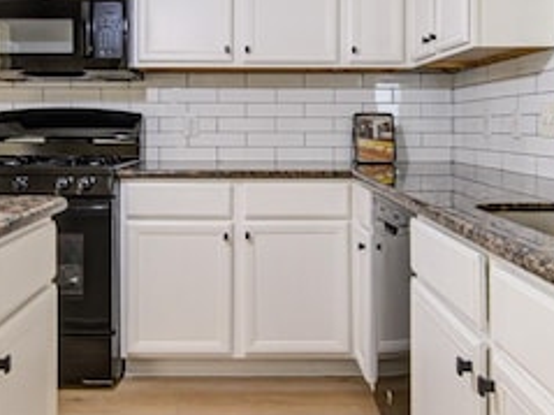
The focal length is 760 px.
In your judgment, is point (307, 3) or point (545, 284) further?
point (307, 3)

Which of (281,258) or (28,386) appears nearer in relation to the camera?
(28,386)

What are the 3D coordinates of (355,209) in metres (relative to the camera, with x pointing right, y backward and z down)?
(0.33, -3.33, 0.01)

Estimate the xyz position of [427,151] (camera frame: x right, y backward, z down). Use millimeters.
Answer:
(770, -3992, -295)

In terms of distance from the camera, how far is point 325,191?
3.38 meters

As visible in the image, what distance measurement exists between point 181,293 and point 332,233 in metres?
0.72

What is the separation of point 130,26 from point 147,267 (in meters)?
1.13

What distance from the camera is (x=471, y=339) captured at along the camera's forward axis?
5.25 ft

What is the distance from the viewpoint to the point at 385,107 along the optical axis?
12.9 ft

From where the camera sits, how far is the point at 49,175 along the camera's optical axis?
3.17 meters

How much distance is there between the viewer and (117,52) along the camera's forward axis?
3.37 metres

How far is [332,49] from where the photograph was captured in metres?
3.57

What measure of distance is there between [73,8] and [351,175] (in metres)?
1.46

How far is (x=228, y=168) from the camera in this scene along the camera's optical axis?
352cm

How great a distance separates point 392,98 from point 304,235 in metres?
1.00

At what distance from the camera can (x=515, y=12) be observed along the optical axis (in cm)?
270

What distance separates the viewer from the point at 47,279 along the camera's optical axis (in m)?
1.92

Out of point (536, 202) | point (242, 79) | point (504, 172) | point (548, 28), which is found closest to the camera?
point (536, 202)

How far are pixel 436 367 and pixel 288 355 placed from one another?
1.56m

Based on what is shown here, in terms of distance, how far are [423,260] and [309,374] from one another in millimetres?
1641

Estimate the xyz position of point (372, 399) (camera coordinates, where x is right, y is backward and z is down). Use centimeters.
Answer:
(38, -321, 79)

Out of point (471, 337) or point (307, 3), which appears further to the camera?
point (307, 3)

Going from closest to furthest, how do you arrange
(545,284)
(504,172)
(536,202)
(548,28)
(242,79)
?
(545,284) → (536,202) → (548,28) → (504,172) → (242,79)
